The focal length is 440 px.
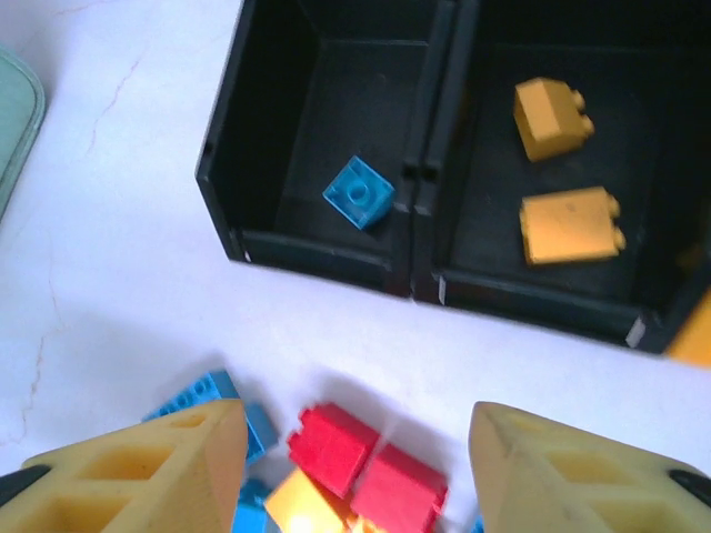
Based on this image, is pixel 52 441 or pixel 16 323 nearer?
pixel 52 441

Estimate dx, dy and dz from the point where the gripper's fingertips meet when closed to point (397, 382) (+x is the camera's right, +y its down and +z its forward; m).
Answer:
(0.025, 0.037, 0.170)

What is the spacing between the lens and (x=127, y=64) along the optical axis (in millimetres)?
371

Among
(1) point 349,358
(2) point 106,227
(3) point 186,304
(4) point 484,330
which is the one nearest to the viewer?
(4) point 484,330

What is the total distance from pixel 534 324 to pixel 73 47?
1.485 feet

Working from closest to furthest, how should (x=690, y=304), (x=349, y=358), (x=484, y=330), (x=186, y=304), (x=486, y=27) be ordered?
(x=690, y=304) → (x=486, y=27) → (x=484, y=330) → (x=349, y=358) → (x=186, y=304)

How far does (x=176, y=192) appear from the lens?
33.6 centimetres

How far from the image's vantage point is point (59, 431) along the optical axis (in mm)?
339

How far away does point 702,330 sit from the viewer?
180mm

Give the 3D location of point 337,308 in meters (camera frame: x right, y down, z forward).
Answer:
(-0.010, 0.027, 0.283)

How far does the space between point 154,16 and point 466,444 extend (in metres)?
0.41

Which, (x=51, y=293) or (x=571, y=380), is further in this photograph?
(x=51, y=293)

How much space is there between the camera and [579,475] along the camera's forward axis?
7.2 centimetres

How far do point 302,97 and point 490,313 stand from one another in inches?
7.64

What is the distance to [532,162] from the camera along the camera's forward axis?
25.4 cm

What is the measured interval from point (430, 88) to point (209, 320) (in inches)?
8.42

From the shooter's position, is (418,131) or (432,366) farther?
(432,366)

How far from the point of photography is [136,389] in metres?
0.32

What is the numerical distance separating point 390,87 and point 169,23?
21.1 cm

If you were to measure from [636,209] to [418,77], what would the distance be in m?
0.15

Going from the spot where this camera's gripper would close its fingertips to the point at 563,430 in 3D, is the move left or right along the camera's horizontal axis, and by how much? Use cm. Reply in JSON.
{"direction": "right", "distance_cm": 3.6}

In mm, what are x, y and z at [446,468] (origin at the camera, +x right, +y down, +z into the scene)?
(53, 116, 249)

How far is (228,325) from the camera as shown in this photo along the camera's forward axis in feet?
1.00

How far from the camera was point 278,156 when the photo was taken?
0.29 meters

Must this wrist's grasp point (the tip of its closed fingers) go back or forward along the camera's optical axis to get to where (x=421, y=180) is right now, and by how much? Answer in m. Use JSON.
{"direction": "forward", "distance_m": 0.102}

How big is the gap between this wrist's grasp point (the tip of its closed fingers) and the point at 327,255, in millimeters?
156

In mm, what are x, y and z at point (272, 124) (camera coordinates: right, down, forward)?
(-51, -90, 277)
